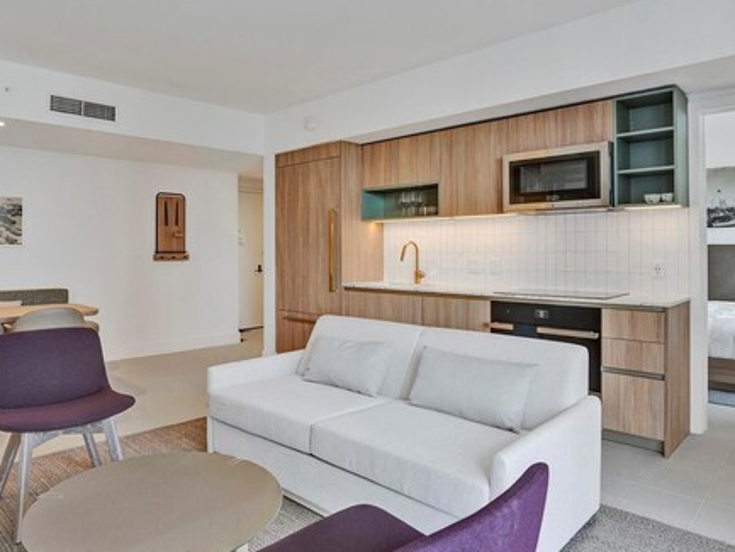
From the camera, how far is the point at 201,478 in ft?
6.69

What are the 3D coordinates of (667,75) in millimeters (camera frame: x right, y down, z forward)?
(1806, -1223, 3436)

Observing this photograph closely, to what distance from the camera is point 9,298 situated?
5.09 meters

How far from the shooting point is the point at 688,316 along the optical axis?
4001 mm

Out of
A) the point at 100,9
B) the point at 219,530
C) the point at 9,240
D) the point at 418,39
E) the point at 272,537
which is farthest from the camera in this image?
the point at 9,240

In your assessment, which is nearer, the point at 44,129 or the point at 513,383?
the point at 513,383

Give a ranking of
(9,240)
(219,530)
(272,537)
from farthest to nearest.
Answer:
(9,240) > (272,537) > (219,530)

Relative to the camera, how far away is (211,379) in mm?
3201

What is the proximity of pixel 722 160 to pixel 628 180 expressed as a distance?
368 centimetres

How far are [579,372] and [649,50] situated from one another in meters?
2.04

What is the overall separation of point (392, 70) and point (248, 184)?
4367 mm

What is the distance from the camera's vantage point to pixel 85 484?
1.96 meters

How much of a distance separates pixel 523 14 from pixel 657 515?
2912 millimetres

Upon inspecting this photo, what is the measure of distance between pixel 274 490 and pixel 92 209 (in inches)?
199

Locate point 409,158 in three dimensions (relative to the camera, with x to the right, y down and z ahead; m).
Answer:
(0.37, -1.07, 4.96)

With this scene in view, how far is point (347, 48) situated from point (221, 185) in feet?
12.0

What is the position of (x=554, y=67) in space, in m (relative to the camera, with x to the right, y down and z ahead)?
(1.24, -1.41, 3.73)

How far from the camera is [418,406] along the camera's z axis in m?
2.89

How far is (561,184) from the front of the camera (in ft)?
13.3

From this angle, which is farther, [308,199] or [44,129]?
[308,199]

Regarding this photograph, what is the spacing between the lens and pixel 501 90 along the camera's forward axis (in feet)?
13.1

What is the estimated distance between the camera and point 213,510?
1.81 meters

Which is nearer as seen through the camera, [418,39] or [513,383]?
[513,383]
